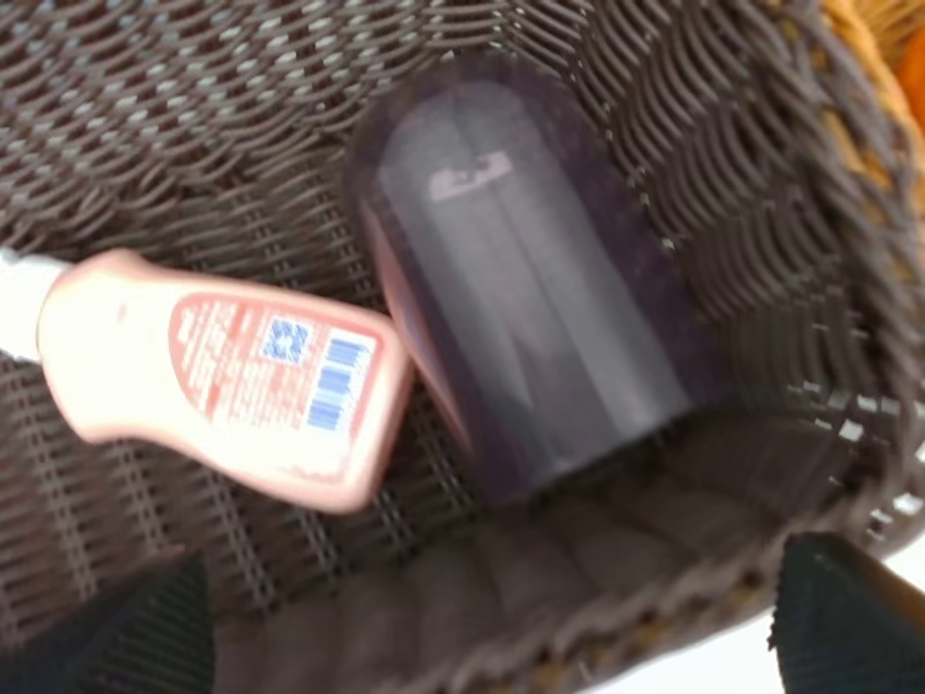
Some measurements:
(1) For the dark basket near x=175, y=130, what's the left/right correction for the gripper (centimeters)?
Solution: Left by 8.2 centimeters.
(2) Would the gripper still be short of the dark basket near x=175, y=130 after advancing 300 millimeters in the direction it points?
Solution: No.
